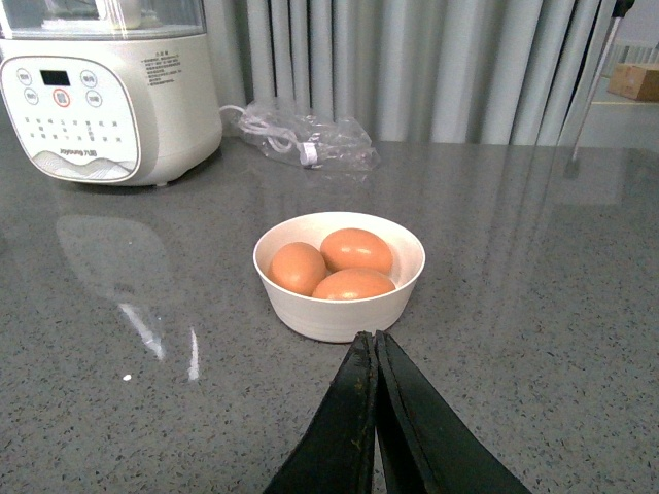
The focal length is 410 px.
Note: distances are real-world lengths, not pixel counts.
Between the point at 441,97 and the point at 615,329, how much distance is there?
0.485m

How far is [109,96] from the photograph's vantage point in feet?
1.358

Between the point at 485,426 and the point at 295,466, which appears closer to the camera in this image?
the point at 295,466

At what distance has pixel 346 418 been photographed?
0.070m

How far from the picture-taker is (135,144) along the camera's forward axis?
439mm

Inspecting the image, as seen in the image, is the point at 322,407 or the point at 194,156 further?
the point at 194,156

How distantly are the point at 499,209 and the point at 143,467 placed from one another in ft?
1.352

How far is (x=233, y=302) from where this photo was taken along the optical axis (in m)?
0.312

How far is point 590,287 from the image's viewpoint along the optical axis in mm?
327

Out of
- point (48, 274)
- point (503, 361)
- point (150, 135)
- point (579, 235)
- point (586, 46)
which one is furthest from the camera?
point (586, 46)

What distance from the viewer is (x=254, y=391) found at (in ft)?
0.784

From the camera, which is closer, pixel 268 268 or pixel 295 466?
pixel 295 466

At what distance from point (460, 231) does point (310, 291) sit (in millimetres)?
203

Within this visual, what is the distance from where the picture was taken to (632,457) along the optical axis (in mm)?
204

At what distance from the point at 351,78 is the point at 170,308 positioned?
1.594 feet

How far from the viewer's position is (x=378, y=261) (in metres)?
0.303

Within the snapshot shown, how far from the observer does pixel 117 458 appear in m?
0.203

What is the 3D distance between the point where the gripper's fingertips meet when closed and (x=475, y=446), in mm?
40

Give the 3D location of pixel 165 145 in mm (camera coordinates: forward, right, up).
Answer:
(464, -188, 121)

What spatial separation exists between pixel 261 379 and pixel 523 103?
616mm

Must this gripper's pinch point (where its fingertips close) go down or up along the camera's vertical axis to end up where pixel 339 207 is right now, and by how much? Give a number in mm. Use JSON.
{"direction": "up", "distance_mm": 73}

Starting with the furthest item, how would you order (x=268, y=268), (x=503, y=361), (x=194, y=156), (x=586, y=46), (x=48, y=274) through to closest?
(x=586, y=46), (x=194, y=156), (x=48, y=274), (x=268, y=268), (x=503, y=361)

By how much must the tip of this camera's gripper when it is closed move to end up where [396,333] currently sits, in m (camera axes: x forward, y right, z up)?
(0.181, 0.038, -0.034)

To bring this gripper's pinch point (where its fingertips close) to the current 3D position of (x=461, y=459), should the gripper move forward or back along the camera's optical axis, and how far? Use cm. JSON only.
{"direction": "back", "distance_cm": 3.9}

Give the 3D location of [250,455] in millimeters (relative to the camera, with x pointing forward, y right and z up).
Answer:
(205, -40, -102)

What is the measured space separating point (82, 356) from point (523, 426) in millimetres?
269

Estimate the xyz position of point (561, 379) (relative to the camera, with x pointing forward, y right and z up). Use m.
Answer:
(0.246, 0.140, -0.077)
